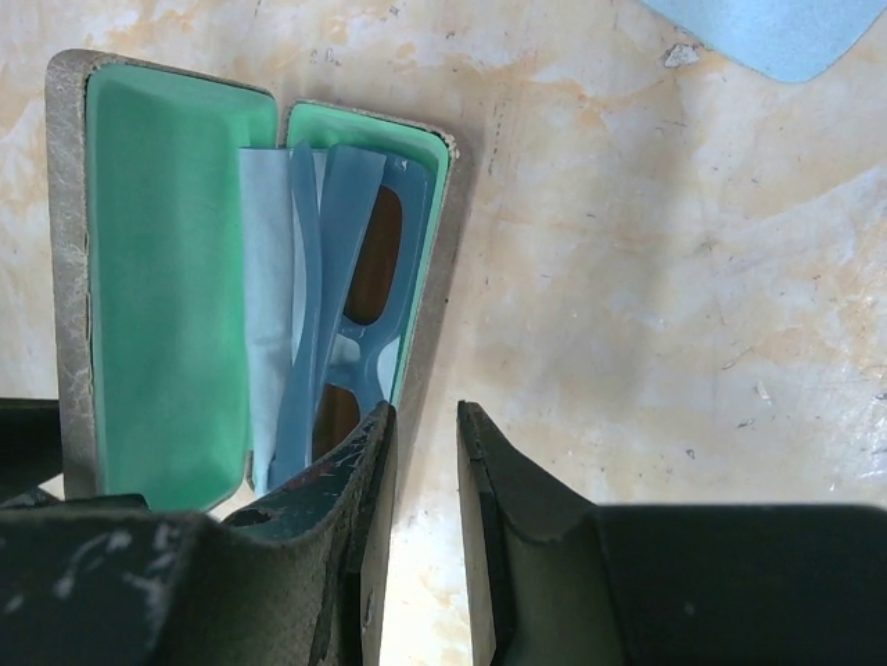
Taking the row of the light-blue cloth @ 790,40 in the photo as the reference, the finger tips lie below it.
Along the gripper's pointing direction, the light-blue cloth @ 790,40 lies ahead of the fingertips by 6 centimeters.
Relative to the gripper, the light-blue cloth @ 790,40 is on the right.
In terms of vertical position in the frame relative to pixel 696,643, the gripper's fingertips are further up.
